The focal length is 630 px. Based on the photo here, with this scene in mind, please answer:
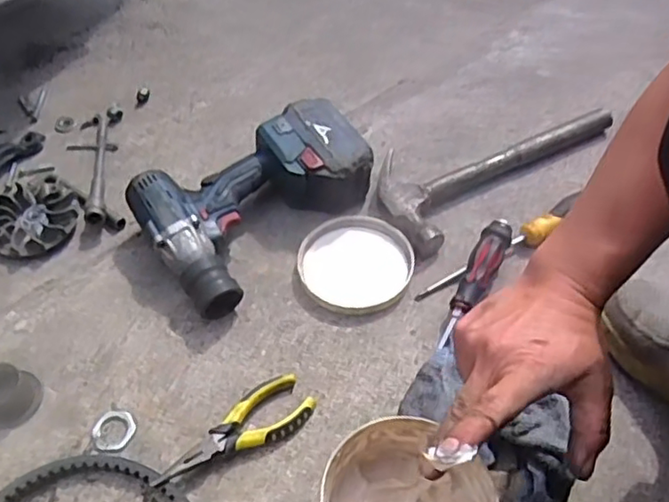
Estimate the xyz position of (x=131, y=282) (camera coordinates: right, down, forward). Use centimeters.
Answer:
(-22.1, 3.5, 67.7)

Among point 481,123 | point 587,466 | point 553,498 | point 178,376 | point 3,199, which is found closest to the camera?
point 587,466

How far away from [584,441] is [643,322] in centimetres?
21.5

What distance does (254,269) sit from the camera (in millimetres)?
687

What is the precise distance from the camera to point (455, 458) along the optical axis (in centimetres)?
36.6

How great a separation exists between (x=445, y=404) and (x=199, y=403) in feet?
0.756

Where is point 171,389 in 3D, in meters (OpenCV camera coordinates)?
(-0.158, 0.135, 0.604)

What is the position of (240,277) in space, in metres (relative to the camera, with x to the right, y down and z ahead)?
(-0.103, 0.029, 0.684)

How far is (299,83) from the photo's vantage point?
0.870 m

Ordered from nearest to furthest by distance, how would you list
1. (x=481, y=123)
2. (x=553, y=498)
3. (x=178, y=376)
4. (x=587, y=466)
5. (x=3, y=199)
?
(x=587, y=466) → (x=553, y=498) → (x=178, y=376) → (x=3, y=199) → (x=481, y=123)

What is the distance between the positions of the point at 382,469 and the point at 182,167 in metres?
0.459

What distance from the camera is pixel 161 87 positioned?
2.829ft

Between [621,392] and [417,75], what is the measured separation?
1.619 ft

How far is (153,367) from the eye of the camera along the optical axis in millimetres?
618

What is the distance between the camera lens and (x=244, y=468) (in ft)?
1.822

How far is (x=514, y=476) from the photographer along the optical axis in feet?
1.784

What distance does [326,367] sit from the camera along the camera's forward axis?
616 millimetres

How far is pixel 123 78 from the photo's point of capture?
34.76 inches

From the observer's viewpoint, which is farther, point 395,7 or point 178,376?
point 395,7

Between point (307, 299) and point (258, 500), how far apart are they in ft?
0.691

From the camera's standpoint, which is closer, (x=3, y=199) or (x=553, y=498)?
(x=553, y=498)

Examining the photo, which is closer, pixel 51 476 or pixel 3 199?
pixel 51 476

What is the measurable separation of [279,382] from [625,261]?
0.316m
